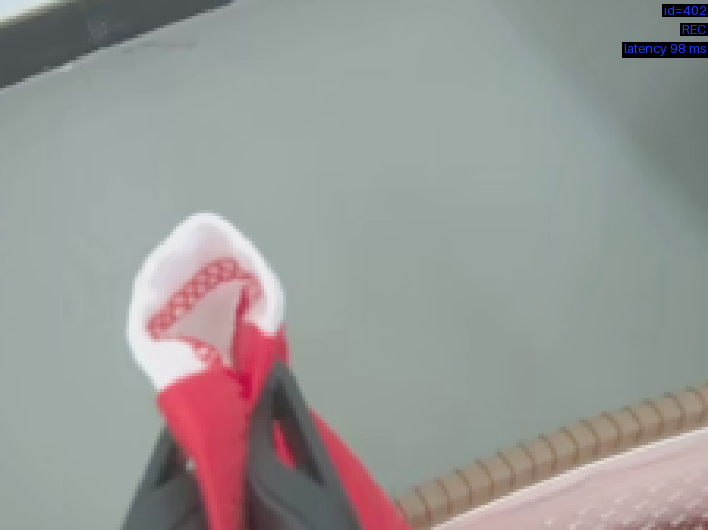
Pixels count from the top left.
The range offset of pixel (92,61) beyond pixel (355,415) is 161 mm.
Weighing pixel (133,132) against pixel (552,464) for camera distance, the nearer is pixel (552,464).
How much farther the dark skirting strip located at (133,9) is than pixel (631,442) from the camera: 328 mm.
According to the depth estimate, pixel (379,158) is 490 mm from the camera.
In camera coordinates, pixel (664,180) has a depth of 479 mm.
